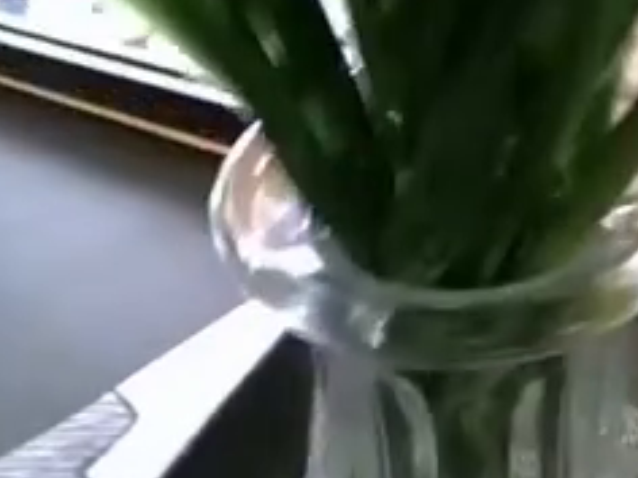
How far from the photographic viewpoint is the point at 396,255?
3.48 inches

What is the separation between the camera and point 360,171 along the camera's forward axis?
3.31 inches

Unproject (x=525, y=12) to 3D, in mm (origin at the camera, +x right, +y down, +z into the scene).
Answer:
(18, -19, 71)

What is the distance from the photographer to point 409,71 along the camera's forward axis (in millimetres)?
77

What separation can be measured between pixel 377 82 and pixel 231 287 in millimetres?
220

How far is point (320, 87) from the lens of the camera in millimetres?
79

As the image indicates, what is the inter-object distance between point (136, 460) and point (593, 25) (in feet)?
0.163

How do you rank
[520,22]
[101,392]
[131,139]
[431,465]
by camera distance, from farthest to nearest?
[131,139] > [101,392] > [431,465] > [520,22]

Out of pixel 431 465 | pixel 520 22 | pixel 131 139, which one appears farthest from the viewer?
pixel 131 139

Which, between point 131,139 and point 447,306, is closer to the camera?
point 447,306

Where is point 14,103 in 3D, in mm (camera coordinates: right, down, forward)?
(-137, -63, 416)

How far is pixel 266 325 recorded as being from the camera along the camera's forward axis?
91 millimetres

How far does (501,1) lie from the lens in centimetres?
7.1

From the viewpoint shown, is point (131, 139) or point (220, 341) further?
point (131, 139)

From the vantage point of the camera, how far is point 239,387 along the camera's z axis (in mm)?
78

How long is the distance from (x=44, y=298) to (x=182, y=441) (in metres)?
0.247

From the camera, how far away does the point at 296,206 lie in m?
0.093

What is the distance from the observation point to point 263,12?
0.074m

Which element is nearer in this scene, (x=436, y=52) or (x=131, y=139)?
(x=436, y=52)

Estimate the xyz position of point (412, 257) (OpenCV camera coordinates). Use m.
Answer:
(0.010, 0.002, 0.088)

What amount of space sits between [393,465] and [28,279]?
0.237 meters
